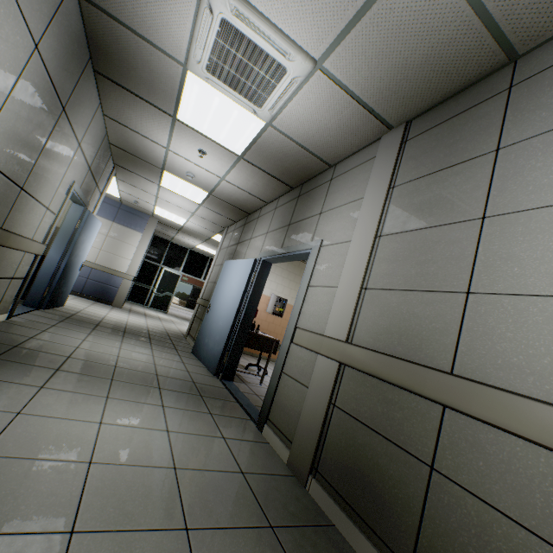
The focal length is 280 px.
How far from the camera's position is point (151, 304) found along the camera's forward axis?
40.5ft

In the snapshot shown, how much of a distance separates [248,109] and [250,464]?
3461 millimetres

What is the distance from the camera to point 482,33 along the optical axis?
1.80m

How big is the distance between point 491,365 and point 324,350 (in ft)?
4.10

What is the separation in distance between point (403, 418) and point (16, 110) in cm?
378

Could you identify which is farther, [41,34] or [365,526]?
[41,34]

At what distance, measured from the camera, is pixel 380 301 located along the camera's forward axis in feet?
7.09

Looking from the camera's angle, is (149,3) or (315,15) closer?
(315,15)

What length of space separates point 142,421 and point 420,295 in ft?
7.84

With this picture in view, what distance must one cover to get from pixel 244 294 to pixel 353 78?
10.7ft

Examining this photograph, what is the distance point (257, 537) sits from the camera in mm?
1480

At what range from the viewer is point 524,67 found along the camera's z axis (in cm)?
183

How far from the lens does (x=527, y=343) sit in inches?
51.4

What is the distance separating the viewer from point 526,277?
55.2 inches

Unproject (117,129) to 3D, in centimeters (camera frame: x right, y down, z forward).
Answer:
(-262, -242, 454)

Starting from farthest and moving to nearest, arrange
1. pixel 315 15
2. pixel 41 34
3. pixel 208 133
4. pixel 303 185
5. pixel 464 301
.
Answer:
pixel 303 185
pixel 208 133
pixel 41 34
pixel 315 15
pixel 464 301

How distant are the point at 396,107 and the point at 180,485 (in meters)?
3.38

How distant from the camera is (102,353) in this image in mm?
3734

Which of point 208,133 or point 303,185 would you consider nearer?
point 208,133

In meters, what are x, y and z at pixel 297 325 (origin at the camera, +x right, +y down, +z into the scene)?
(0.23, 0.54, 3.04)

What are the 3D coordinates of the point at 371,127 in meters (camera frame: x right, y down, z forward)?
(0.98, -1.52, 2.83)

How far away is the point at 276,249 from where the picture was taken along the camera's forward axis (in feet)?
14.0

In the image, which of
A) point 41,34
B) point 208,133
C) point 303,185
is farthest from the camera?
point 303,185
